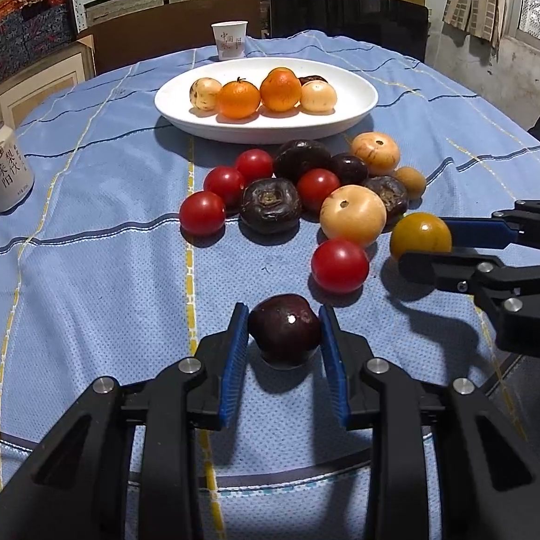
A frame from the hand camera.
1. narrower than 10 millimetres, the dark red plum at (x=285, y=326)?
No
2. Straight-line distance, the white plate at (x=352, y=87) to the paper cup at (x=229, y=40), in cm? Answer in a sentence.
The 3D distance between the white plate at (x=352, y=87) and the paper cup at (x=229, y=40) comes to 30.6 centimetres.
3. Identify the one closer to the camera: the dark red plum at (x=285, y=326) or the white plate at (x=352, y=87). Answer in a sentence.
Of the dark red plum at (x=285, y=326) and the white plate at (x=352, y=87), nearest the camera position is the dark red plum.
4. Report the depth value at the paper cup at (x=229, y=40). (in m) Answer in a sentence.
The estimated depth of the paper cup at (x=229, y=40) from the camera is 0.459 metres.
